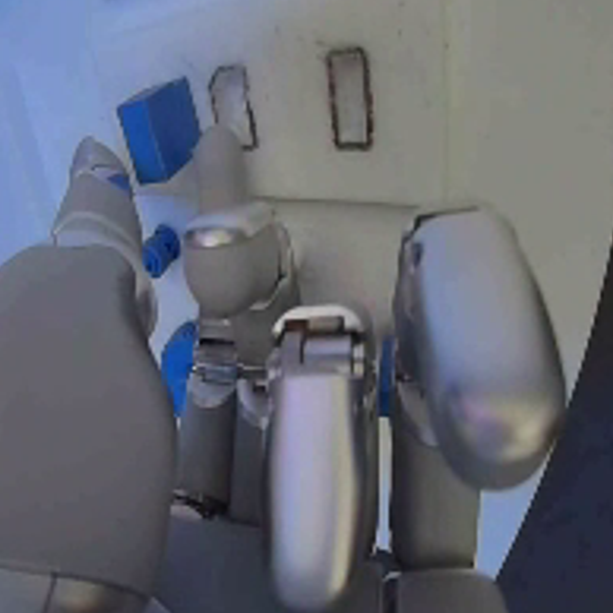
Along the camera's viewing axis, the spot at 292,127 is 5 inches out.
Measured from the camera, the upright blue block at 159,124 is 5 inches away.
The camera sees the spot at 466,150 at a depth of 5 inches.
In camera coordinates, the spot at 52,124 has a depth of 6 inches.
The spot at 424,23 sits 4 inches from the camera.
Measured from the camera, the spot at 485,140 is 5 inches away.
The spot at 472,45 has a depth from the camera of 4 inches.
